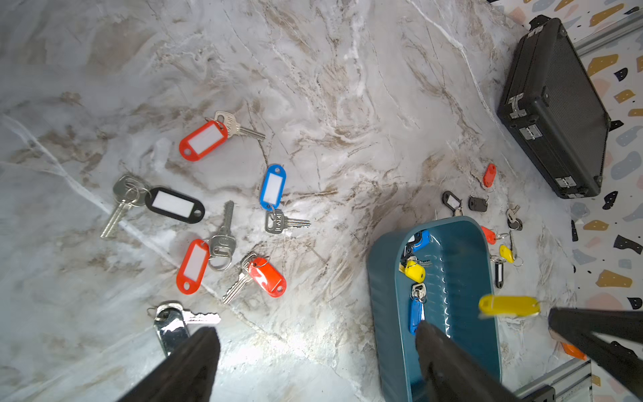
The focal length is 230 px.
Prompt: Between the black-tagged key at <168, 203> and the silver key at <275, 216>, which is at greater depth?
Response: the silver key

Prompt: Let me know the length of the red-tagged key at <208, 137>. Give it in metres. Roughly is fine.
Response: 0.05 m

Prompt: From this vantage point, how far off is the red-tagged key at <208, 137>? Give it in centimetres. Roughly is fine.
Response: 22 cm

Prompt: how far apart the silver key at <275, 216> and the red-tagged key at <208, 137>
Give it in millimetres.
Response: 99 mm

